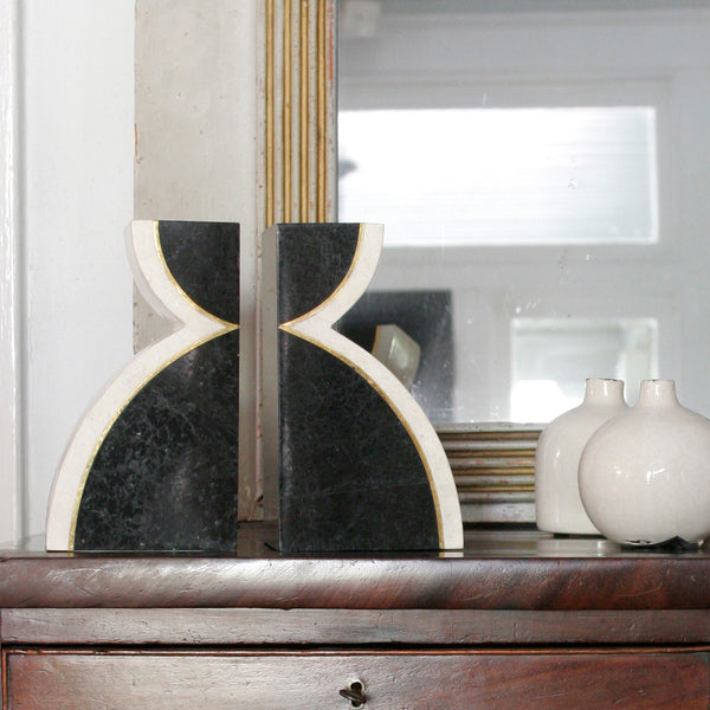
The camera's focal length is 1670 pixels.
Give me the depth of the black marble bookend at column 165, row 411.
Answer:
101.7 centimetres.
depth from camera for pixel column 174, row 445
Answer:
101.5 centimetres.
Say the depth of pixel column 296, row 181.
Answer:
122.5 centimetres.
How much is the distance from pixel column 367, row 436 to the black marble bookend at column 165, row 411?
Answer:
12.5 centimetres.
Could you estimate how far pixel column 320, row 86 is from the camera?
Answer:
122.5 centimetres.
Is pixel column 367, row 436 more than 50 centimetres from where the picture was taken?
Answer:
Yep.
How far do you reckon pixel column 296, row 181 is from pixel column 174, row 445?
Answer:
28.6 centimetres.
